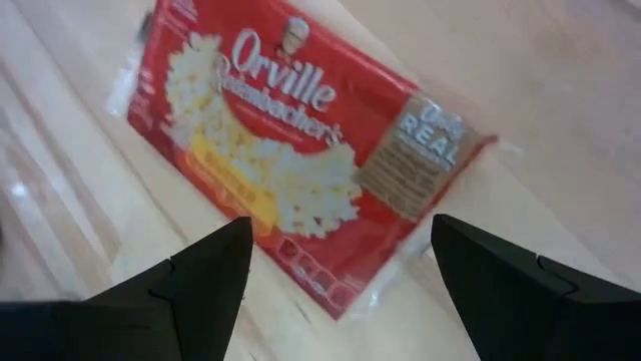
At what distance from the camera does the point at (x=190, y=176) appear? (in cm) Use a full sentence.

Along the camera's viewing axis, the point at (x=190, y=176) is 17.1 centimetres out.

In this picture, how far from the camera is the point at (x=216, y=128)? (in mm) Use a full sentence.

The point at (x=216, y=128) appears at a camera distance of 151 millimetres.

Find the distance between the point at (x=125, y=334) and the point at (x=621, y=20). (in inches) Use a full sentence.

The vector from the point at (x=125, y=334) to the point at (x=621, y=20) has a length of 5.5 inches.

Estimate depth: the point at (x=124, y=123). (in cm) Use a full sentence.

The distance from the camera to the point at (x=124, y=123) is 21.2 centimetres.

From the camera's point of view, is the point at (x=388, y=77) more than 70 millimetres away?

Yep.

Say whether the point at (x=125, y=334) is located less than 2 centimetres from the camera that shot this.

Nope.

